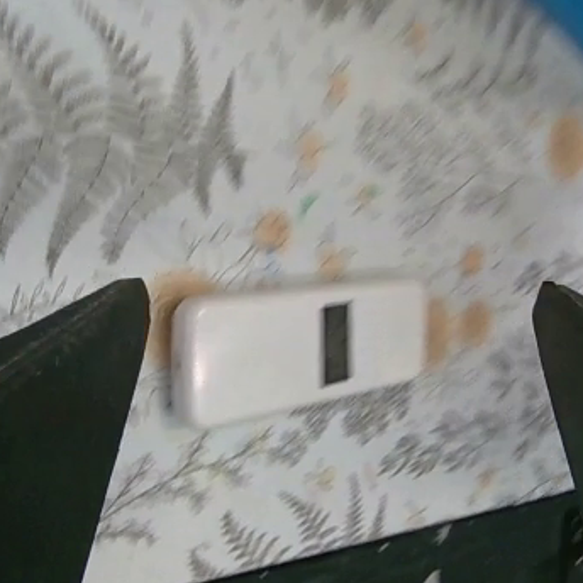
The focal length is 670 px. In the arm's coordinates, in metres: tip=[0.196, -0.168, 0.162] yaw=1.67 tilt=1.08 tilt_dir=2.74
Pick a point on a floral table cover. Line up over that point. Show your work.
Floral table cover: at (182, 48)
Where the gripper would land: (101, 268)
Error right in the picture ≈ 0.031 m
Error up in the picture ≈ 0.088 m
Picture right, in the arm's axes = (cos(yaw), sin(yaw)) = (cos(1.67), sin(1.67)) = (-0.099, 0.995)
Picture up, in the arm's axes = (-sin(yaw), cos(yaw)) = (-0.995, -0.099)
Move = error right · picture right + error up · picture up = 0.031 · (-0.099, 0.995) + 0.088 · (-0.995, -0.099) = (-0.091, 0.022) m
New position = tip + move = (0.196, -0.168) + (-0.091, 0.022) = (0.105, -0.146) m
Length of the move = √((-0.091)² + 0.022²) = 0.094 m
Lined up before the move (within 0.02 m)? 0.094 ≥ 0.02, so no
